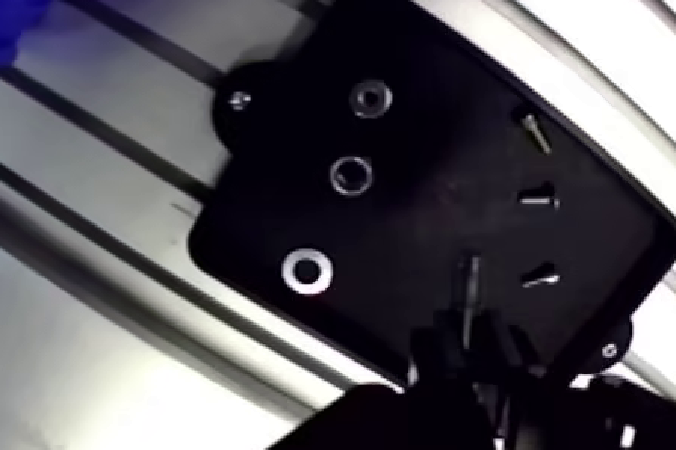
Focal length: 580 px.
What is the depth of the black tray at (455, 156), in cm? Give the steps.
Real span ≈ 15.0 cm
Opposite edges: (337, 344), (524, 88)
Span in the image = √((524 - 337)² + (344 - 88)²) = 317 px
Distance from the camera = focal length × real span / span in the image = 580 × 15.0 / 317 = 27.4 cm
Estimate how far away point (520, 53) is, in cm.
23.8
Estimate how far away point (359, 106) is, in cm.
24.3
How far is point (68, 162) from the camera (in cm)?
25.7
